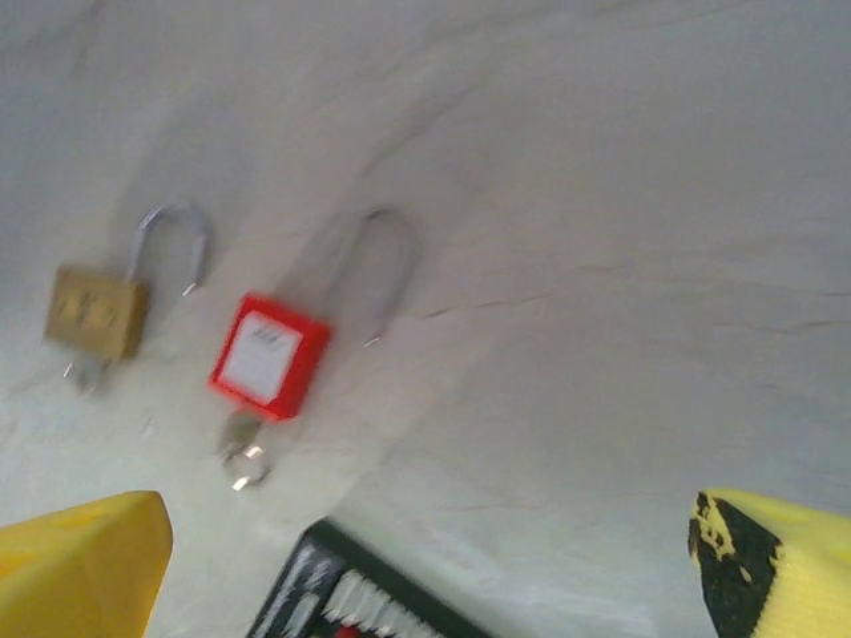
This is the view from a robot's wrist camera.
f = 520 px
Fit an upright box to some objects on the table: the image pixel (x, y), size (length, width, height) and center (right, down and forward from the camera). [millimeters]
1. brass padlock: [100, 315]; [108, 55, 17]; [-151, -11, 256] mm

